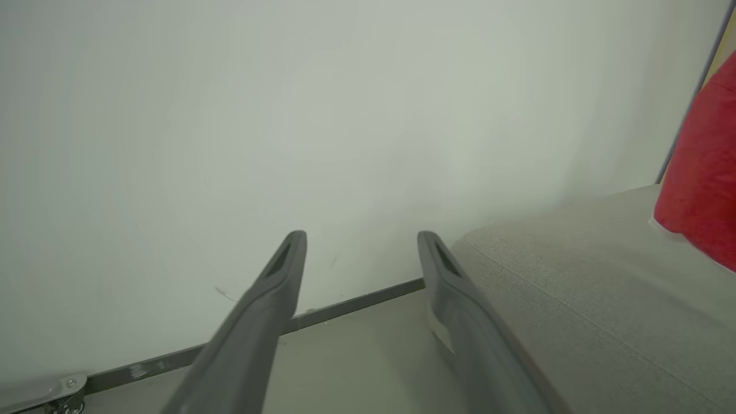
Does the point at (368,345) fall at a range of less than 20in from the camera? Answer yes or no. no
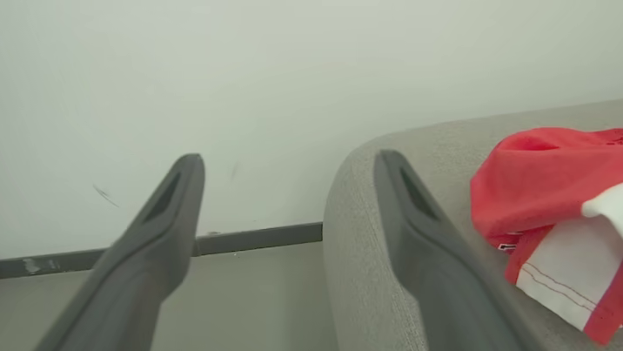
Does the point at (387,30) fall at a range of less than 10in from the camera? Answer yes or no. no
